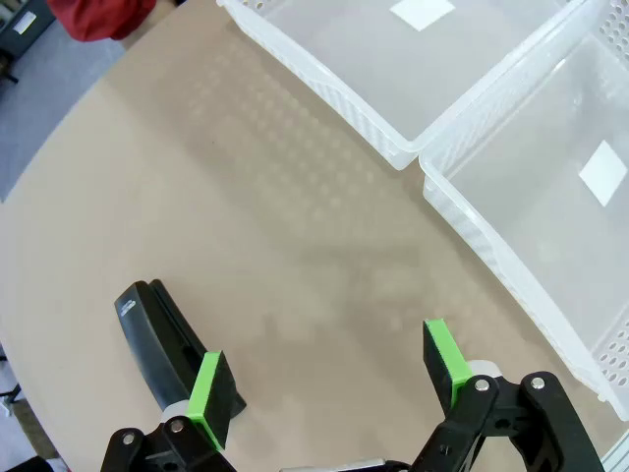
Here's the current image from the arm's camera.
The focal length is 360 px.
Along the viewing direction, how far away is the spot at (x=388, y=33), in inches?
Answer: 10.1 inches.
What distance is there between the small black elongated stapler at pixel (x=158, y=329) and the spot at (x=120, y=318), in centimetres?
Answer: 3.6 centimetres.
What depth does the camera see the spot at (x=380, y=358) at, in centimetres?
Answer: 23.6 centimetres.
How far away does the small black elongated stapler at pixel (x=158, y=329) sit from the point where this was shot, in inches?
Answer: 8.7 inches.
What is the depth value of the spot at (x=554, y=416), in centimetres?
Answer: 7.4 centimetres.
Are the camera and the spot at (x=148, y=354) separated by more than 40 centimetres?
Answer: No.
